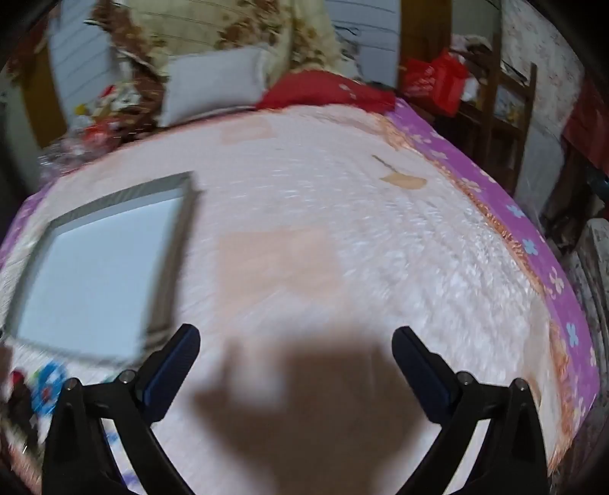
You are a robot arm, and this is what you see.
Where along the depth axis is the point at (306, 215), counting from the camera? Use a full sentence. From the viewpoint of this photo, the point at (306, 215) is 24 cm away.
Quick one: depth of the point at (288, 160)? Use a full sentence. As far as I can tell, the point at (288, 160) is 32 cm from the camera.
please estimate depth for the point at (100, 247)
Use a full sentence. The z-distance from the camera to the point at (100, 247) is 24 cm.
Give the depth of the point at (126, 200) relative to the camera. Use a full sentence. The point at (126, 200) appears at a camera distance of 25 cm.
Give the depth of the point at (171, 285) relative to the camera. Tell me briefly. The depth of the point at (171, 285) is 19 cm.
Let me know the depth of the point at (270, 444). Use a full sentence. As far as I can tell, the point at (270, 444) is 12 cm from the camera.
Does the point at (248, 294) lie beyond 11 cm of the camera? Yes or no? yes
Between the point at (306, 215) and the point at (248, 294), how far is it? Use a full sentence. The distance from the point at (248, 294) to the point at (306, 215) is 10 cm.
